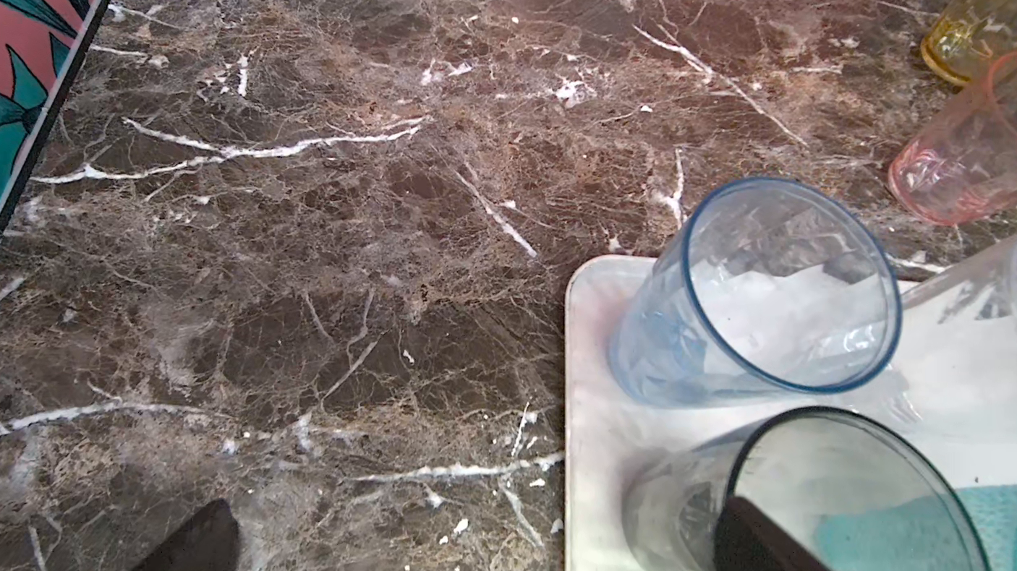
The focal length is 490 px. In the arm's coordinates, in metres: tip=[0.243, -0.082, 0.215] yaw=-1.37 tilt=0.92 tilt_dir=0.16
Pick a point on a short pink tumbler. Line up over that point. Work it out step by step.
Short pink tumbler: at (1003, 142)
Going straight down, the gripper lands at: (447, 509)
Gap right in the image: about 0.331 m
Gap up in the image: about 0.183 m
Image right, in the arm's axes = (cos(yaw), sin(yaw)) = (cos(-1.37), sin(-1.37)) = (0.199, -0.980)
Image up, in the arm's axes = (-sin(yaw), cos(yaw)) = (0.980, 0.199)
Move = gap right * image right + gap up * image up = 0.331 * (0.199, -0.980) + 0.183 * (0.980, 0.199) = (0.245, -0.288) m
Target = tip + move = (0.243, -0.082) + (0.245, -0.288) = (0.488, -0.370) m
Length of the move = sqrt(0.245^2 + (-0.288)^2) = 0.378 m
Lined up before moving (within 0.02 m)? 0.378 >= 0.02, so no
